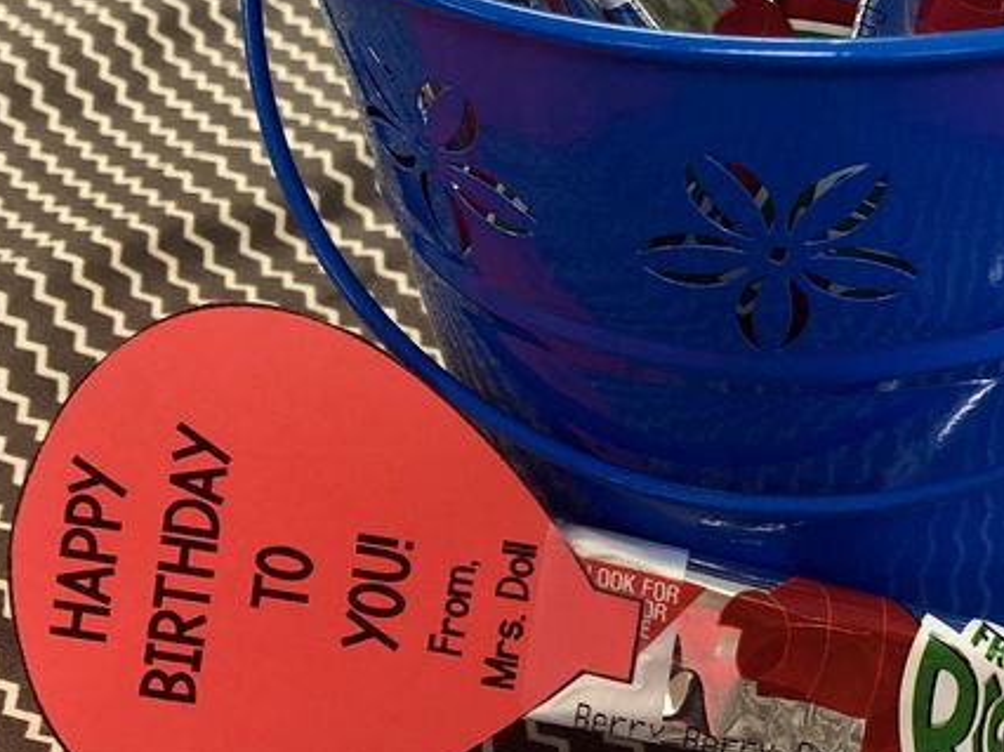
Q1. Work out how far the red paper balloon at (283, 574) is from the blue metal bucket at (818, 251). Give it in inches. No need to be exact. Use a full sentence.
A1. The actual distance between the red paper balloon at (283, 574) and the blue metal bucket at (818, 251) is close to 4 in.

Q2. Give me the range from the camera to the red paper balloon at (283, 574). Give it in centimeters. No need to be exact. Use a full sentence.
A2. The distance from the camera to the red paper balloon at (283, 574) is 38 cm.

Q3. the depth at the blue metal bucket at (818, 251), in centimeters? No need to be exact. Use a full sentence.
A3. The depth of the blue metal bucket at (818, 251) is 35 cm.

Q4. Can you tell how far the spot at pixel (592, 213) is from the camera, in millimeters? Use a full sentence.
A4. In this image, the depth of the spot at pixel (592, 213) is roughly 351 mm.

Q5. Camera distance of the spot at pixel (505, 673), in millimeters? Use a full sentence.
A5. The spot at pixel (505, 673) has a depth from the camera of 389 mm.

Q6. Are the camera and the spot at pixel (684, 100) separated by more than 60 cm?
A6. No

